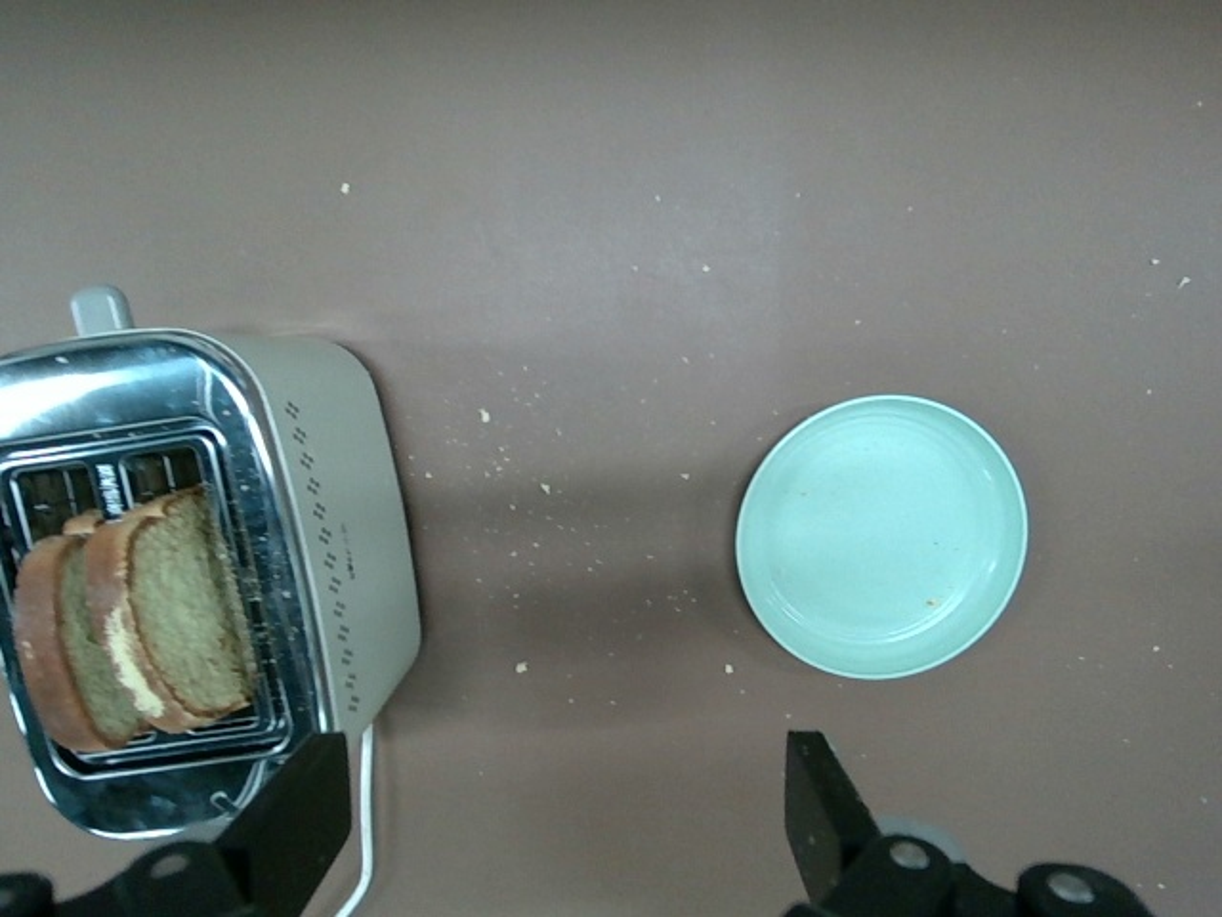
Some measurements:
1. How wide does the mint-green plate measure?
Approximately 201 mm.
2. How far is the toaster at (325, 518) located from the mint-green plate at (884, 537)?
I'd say 368 mm.
3. The toaster is how far from the camera?
It's roughly 382 mm from the lens.
